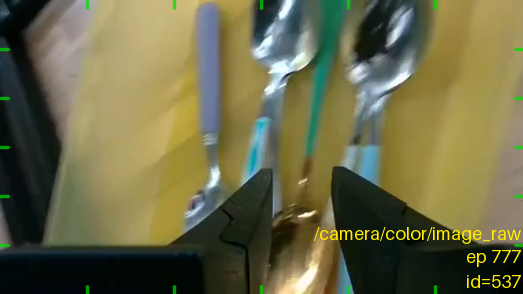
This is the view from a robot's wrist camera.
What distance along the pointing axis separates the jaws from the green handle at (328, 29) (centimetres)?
8.2 cm
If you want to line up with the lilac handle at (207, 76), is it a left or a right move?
left
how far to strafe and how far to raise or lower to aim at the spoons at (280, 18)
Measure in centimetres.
left by 0.7 cm and up by 5.4 cm
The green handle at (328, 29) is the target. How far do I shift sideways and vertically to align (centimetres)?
right by 2.0 cm and up by 4.8 cm
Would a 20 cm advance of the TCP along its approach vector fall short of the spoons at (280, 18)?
no
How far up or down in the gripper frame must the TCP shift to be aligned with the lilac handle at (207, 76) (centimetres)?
up by 1.9 cm
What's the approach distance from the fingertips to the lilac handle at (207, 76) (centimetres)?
9.5 cm
